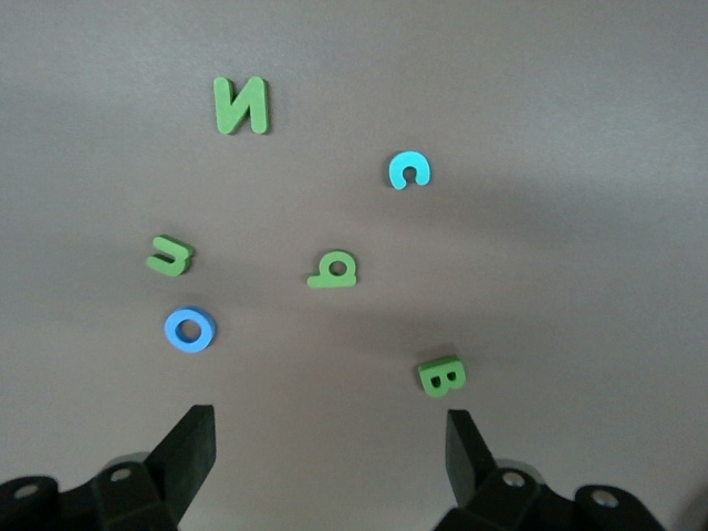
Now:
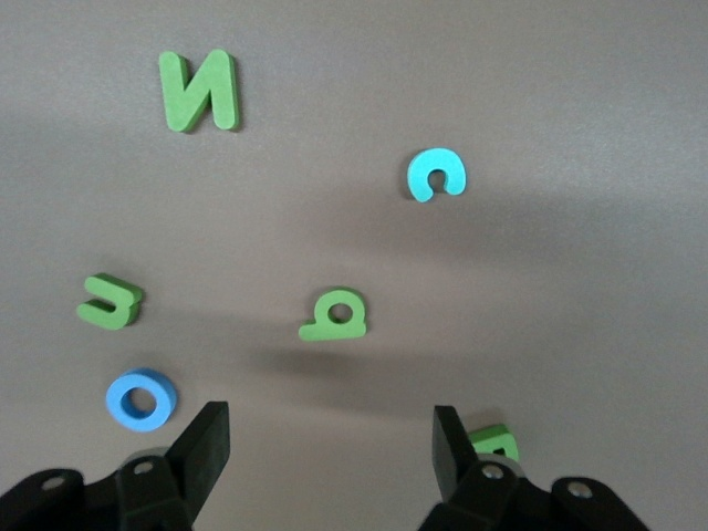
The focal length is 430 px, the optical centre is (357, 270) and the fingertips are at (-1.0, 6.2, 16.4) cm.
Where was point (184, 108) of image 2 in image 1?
[230, 118]
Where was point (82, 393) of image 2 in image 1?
[146, 323]
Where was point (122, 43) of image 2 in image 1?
[186, 69]
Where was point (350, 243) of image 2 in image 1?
[346, 218]
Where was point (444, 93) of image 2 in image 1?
[416, 111]
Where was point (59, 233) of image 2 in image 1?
[134, 205]
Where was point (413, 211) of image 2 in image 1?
[392, 196]
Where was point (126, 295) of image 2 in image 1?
[183, 251]
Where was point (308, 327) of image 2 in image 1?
[314, 278]
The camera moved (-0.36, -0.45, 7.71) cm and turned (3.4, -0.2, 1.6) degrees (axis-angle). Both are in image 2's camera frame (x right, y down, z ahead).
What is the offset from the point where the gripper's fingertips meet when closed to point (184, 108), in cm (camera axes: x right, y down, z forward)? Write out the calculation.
Match in image 1: (230, 118)
Lens distortion: small
With the camera's turn undone = (230, 118) rotated by (-3.4, 0.2, -1.6) degrees = (230, 150)
Shift in x = 230 - 184 = 46 px
Pixels from centre = 230 - 357 = -127 px
Depth = (focal length · move right - pixels from centre · move ahead) / shift = (430 · (-0.36) - (-127) · 7.71) / 46 = (-154.8 - (-979.17)) / 46 = 824.37 / 46 = 17.9 cm
Right of the camera = (x - centre x) · depth / focal length = (184 - 357) · 17.9 / 430 = -7.2 cm
Down from the camera = (y - centre y) · depth / focal length = (108 - 270) · 17.9 / 430 = -6.7 cm
Offset = (right, down, depth) - fingertips = (-7.2, -6.7, 17.9) - (-1.0, 6.2, 16.4) = (-6.2, -12.9, 1.5) cm
If I closed now, would that point be between the fingertips? no
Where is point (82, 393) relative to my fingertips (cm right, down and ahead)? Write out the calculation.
Match in image 1: (146, 323)
Lens distortion: small
With the camera's turn undone = (146, 323) rotated by (-3.4, 0.2, -1.6) degrees = (148, 355)
Shift in x = 148 - 82 = 66 px
Pixels from centre = 148 - 357 = -209 px
Depth = (focal length · move right - pixels from centre · move ahead) / shift = (430 · (-0.36) - (-209) · 7.71) / 66 = (-154.8 - (-1611.39)) / 66 = 1456.59 / 66 = 22.1 cm
Right of the camera ≈ -14.3 cm
Down from the camera ≈ 6.4 cm
Offset = (right, down, depth) - fingertips = (-14.3, 6.4, 22.1) - (-1.0, 6.2, 16.4) = (-13.3, 0.2, 5.7) cm
If I closed now, would that point be between the fingertips? no
